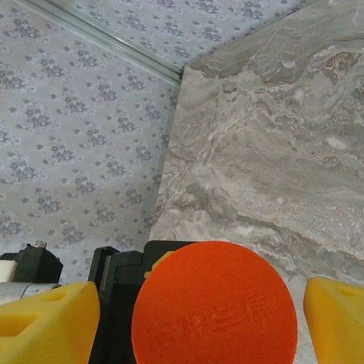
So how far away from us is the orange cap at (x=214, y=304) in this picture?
Approximately 9.5 cm.
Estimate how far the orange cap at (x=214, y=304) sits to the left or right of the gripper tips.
I'd say 0.4 cm right.
